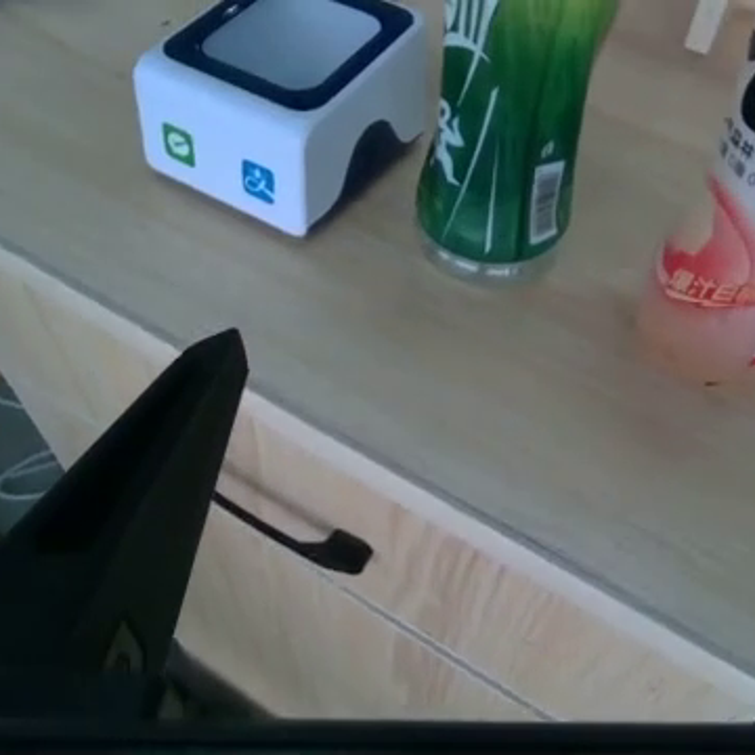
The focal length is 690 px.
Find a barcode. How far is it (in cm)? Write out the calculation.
Position in the image: (544, 200)
Edge pixels: (539, 243), (550, 162)
Apparent span = √((550 − 539)² + (243 − 162)²) = 82 px
Real span ≈ 3.5 cm
Depth = focal length × real span / apparent span = 690 × 3.5 / 82 = 29.5 cm
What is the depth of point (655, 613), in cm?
24.2
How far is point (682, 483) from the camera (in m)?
0.271
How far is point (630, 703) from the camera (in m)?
0.303
